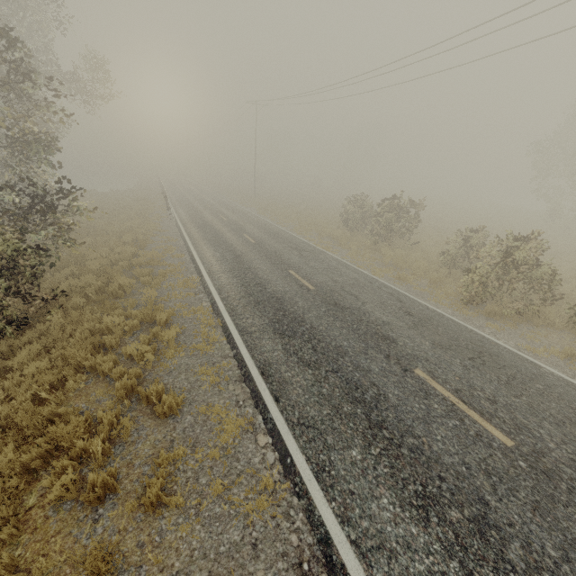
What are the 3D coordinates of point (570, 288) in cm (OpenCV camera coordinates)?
(1305, 2, 1332)

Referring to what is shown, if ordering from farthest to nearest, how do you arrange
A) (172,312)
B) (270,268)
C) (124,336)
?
(270,268) → (172,312) → (124,336)

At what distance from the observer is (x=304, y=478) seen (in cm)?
457

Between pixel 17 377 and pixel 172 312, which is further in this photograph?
pixel 172 312

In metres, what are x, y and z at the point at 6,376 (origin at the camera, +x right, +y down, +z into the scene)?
(-6.22, 1.96, 6.37)

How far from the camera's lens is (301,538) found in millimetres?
3930

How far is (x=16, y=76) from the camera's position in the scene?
9547 mm

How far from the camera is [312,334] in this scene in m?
8.29

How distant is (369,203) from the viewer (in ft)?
71.6

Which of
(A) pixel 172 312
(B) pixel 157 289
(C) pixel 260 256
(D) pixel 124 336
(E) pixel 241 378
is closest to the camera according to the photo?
(E) pixel 241 378

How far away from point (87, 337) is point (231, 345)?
12.6 ft

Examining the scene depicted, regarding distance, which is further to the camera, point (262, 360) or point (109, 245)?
point (109, 245)

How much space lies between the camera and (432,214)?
3416 cm

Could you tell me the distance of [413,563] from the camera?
142 inches

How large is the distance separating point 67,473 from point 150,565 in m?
2.11

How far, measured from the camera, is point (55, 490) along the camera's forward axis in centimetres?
404

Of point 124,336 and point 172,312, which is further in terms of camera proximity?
point 172,312

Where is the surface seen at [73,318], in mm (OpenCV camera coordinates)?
(-6079, 854, 8156)

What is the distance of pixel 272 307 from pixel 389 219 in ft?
37.6

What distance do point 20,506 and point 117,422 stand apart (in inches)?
62.0

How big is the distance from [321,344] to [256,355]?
181 cm

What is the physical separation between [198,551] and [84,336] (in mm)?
6183

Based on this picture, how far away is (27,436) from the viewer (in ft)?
17.0
